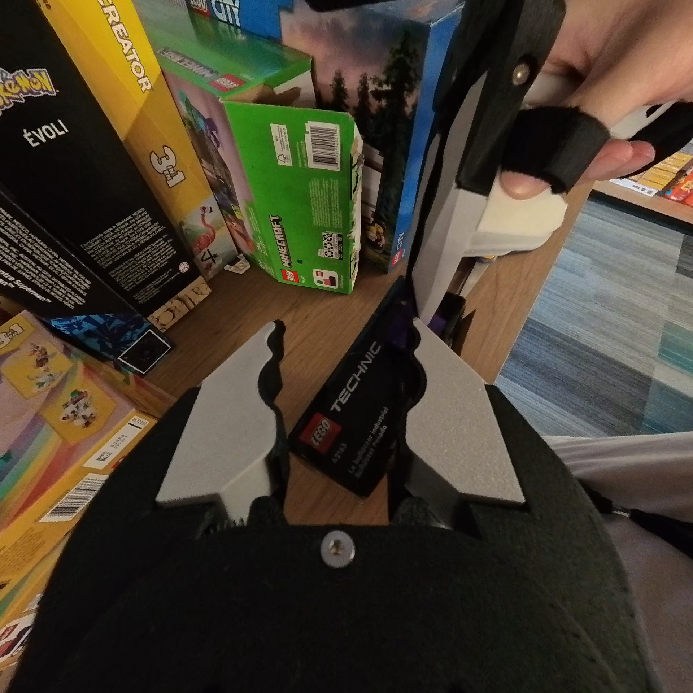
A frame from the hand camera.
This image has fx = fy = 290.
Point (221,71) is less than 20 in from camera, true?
Yes
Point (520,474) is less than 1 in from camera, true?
No
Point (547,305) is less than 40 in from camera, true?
No
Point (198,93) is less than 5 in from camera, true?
No
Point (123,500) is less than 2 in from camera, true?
No
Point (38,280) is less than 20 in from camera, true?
Yes
